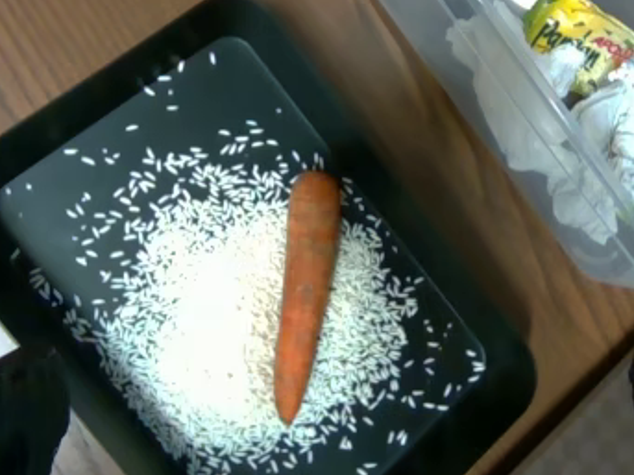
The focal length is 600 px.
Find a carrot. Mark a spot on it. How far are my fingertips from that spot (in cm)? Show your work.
Where the fingertips would meet: at (340, 373), depth ~ 9.5 cm
Carrot: at (315, 202), depth ~ 31.3 cm
Ahead = object depth - fingertip depth = 31.3 - 9.5 = 21.8 cm
Right of the fingertips ~ -1.5 cm
Down from the fingertips ~ -1.2 cm
Distance = sqrt(ahead**2 + right**2 + down**2) = sqrt(21.8**2 + (-1.5)**2 + (-1.2)**2) = 21.9 cm
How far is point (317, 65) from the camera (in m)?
0.351
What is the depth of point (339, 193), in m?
0.322
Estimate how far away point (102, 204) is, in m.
0.312
